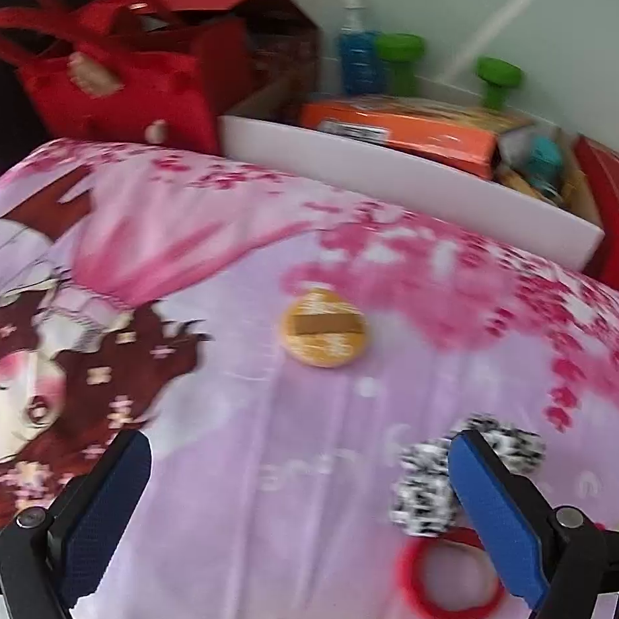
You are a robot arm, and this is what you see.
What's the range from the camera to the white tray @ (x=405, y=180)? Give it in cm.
About 35.9 centimeters.

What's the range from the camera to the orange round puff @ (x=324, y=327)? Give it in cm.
About 24.1 centimeters.

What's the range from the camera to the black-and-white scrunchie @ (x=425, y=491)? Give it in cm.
About 17.1 centimeters.

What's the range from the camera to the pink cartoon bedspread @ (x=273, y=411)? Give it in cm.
About 22.3 centimeters.

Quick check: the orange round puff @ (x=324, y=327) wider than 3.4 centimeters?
yep

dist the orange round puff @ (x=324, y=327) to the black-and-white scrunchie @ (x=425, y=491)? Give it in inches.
Around 4.4 inches.

